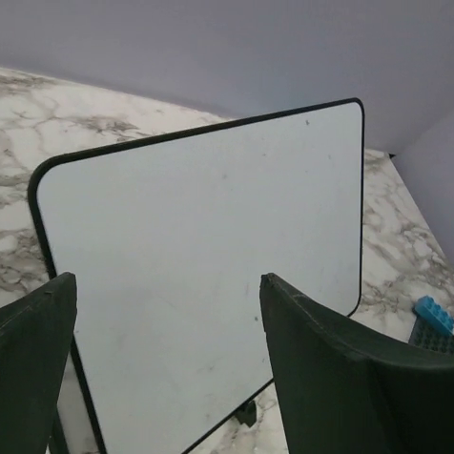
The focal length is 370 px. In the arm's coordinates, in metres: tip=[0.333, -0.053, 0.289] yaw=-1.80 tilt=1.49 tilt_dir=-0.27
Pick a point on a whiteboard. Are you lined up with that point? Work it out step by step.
Whiteboard: pixel (168, 226)
Going straight down, the gripper lands at: (83, 375)
Offset right in the picture ≈ 0.039 m
Offset up in the picture ≈ 0.106 m
Picture right, in the arm's axes = (cos(yaw), sin(yaw)) = (cos(-1.80), sin(-1.80)) = (-0.227, -0.974)
Picture up, in the arm's axes = (-sin(yaw), cos(yaw)) = (0.974, -0.227)
Move = offset right * picture right + offset up * picture up = 0.039 * (-0.227, -0.974) + 0.106 * (0.974, -0.227) = (0.094, -0.062) m
Target = tip + move = (0.333, -0.053) + (0.094, -0.062) = (0.427, -0.115) m
Length of the move = sqrt(0.094^2 + (-0.062)^2) = 0.113 m
Lined up (within 0.02 m)? 0.113 >= 0.02, so no
